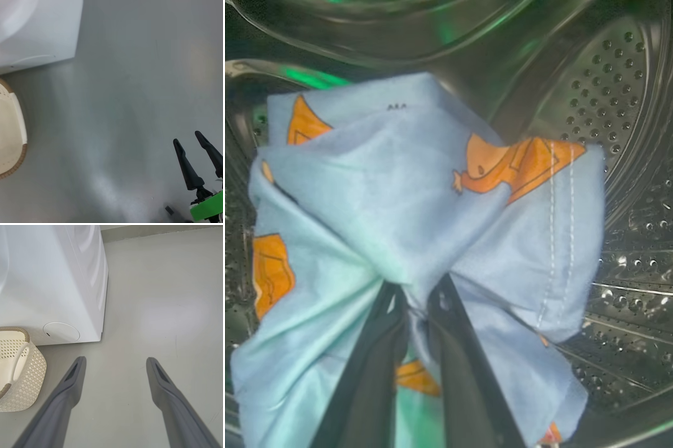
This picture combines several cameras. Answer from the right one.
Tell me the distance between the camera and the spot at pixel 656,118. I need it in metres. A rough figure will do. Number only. 0.32
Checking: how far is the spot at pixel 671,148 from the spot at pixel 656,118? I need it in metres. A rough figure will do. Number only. 0.03
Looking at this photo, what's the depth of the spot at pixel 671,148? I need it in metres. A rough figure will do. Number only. 0.31
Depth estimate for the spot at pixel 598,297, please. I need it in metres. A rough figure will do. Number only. 0.33
